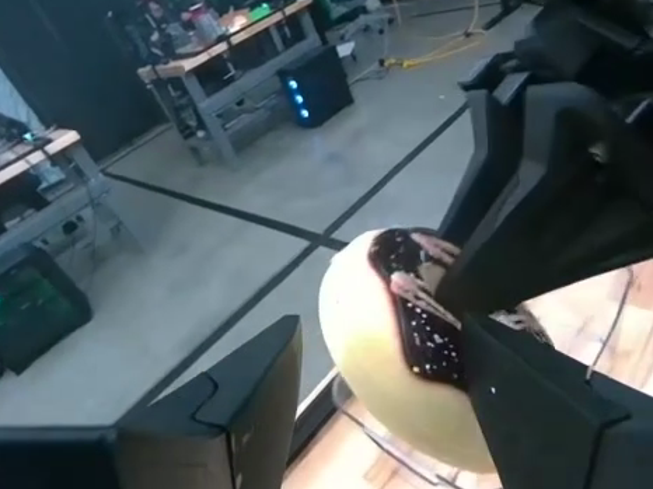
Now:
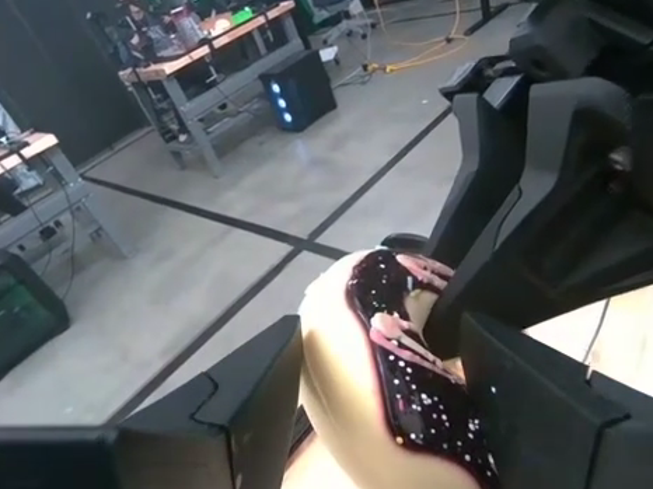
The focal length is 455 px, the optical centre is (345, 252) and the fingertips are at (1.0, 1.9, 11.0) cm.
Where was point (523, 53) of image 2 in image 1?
[526, 54]
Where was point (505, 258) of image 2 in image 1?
[503, 239]
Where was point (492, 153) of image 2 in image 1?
[498, 145]
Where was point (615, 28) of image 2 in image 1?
[605, 34]
